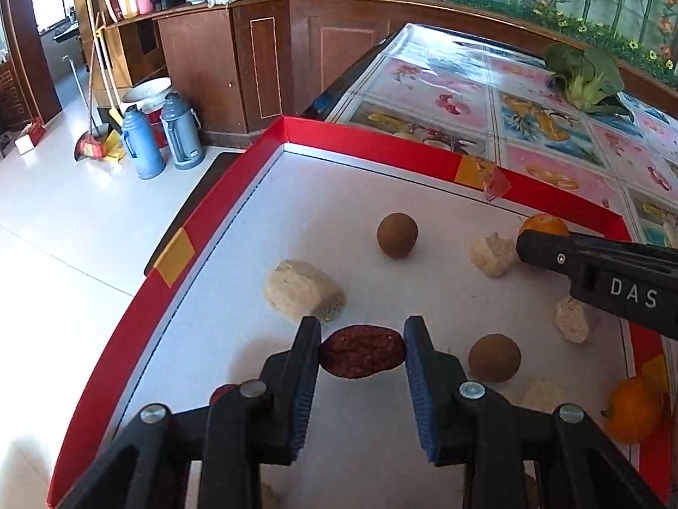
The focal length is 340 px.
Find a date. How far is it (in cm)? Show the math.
Position in the image: (362, 352)
Edges: (358, 324), (364, 378)
Size in the image = √((364 − 358)² + (378 − 324)²) = 54 px
Real size ≈ 1.9 cm
Distance = focal length × real size / size in the image = 340 × 1.9 / 54 = 12.0 cm
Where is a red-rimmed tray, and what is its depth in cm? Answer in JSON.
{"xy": [108, 364], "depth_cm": 10.2}
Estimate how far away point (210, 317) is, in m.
0.144
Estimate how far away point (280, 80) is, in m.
1.325
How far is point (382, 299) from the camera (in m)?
0.160
